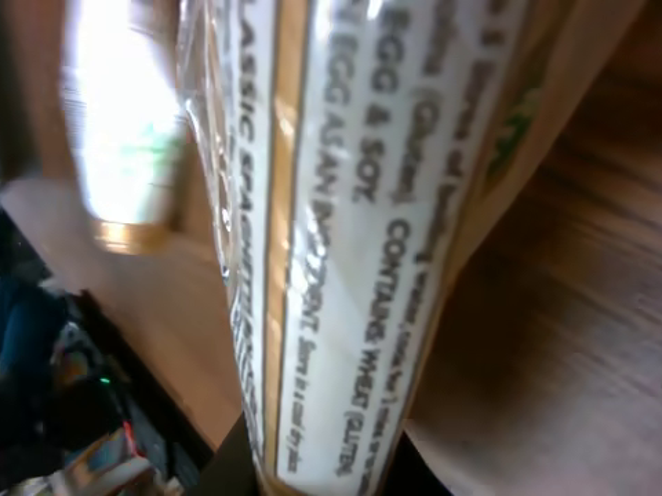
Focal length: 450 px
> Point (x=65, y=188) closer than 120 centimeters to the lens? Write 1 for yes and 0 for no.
1
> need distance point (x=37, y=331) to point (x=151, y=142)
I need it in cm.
about 186.4 centimeters
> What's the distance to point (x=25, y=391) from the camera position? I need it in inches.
about 15.2 inches
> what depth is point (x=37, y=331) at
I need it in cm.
about 174.9 centimeters
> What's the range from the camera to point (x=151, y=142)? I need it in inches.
about 10.4 inches
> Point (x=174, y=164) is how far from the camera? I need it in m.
about 0.282 meters
